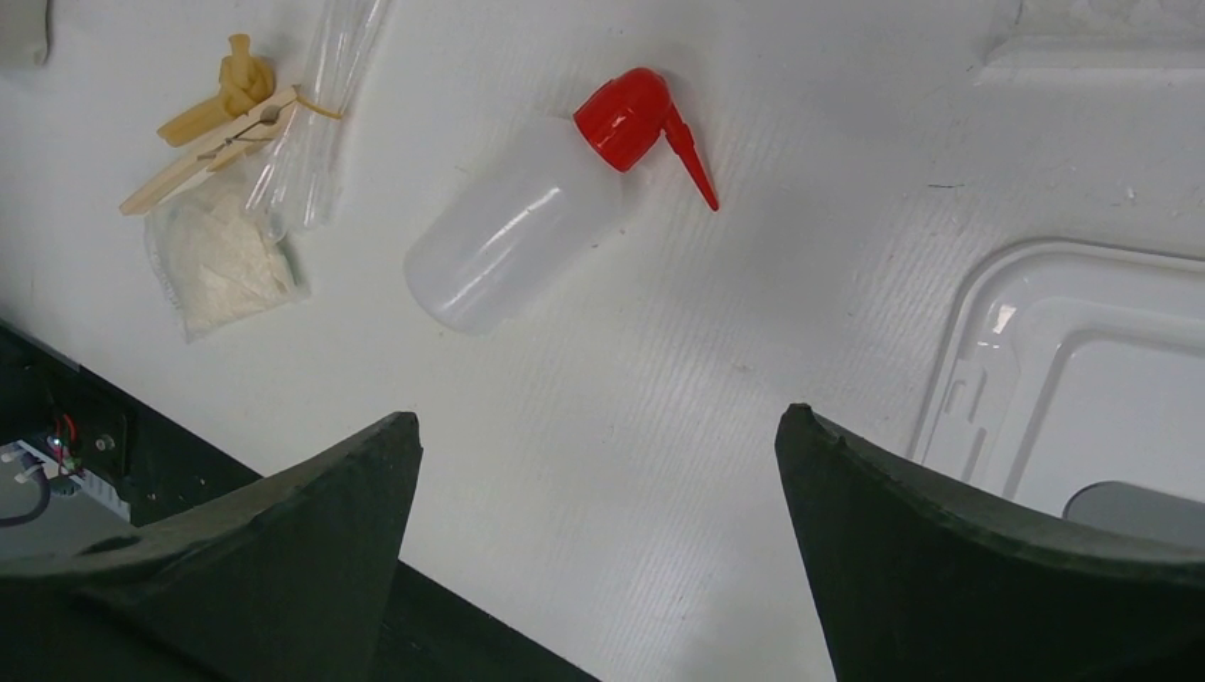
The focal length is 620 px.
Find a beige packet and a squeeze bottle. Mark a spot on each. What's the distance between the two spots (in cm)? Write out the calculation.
Beige packet: at (222, 264), depth ≈ 37.9 cm
Squeeze bottle: at (519, 228), depth ≈ 27.3 cm
Difference in the image plane ≈ 20.0 cm
Depth difference = 37.9 − 27.3 = 10.6 cm
Straight-line distance = √(difference in the image plane² + depth difference²) = √(20.0² + 10.6²) = 22.6 cm
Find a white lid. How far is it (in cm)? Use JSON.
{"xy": [1082, 368], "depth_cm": 24.8}
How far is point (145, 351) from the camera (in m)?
0.46
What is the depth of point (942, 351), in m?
0.27
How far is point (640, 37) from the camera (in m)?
0.28
